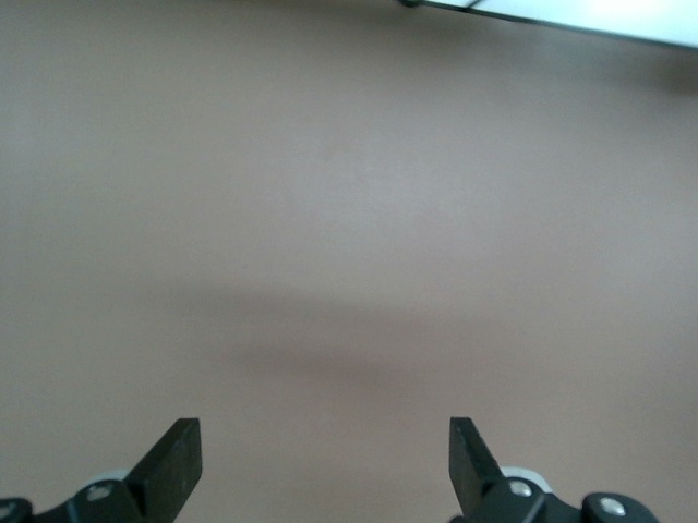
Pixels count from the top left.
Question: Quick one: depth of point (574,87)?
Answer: I'd estimate 21 inches.

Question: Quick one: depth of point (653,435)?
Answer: I'd estimate 22 inches.

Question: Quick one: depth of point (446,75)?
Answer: I'd estimate 21 inches.

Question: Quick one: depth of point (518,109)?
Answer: I'd estimate 21 inches.

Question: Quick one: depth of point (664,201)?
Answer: I'd estimate 21 inches.

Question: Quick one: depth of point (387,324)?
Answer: I'd estimate 22 inches.

